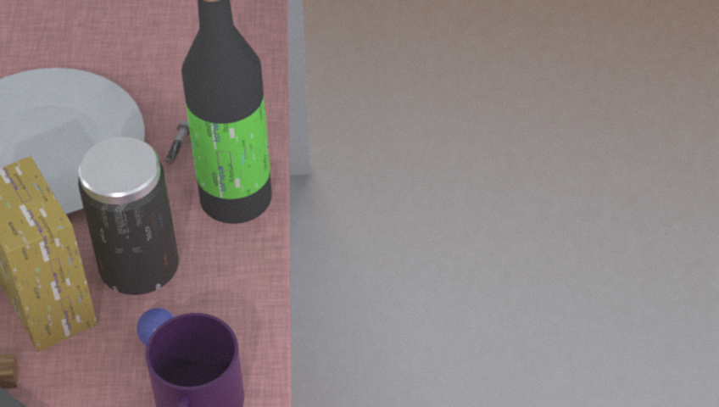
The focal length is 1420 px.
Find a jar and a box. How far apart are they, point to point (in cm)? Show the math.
Jar: pixel (128, 215), depth ≈ 130.8 cm
Box: pixel (41, 259), depth ≈ 127.4 cm
Gap in the image plane ≈ 8.3 cm
Depth gap = 130.8 − 127.4 = 3.4 cm
Total distance = √(gap in the image plane² + depth gap²) = √(8.3² + 3.4²) = 9.0 cm
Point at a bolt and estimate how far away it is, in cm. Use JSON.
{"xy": [177, 142], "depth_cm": 152.3}
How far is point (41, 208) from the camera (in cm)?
127.7
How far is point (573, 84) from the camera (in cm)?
264.8
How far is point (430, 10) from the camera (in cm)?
278.2
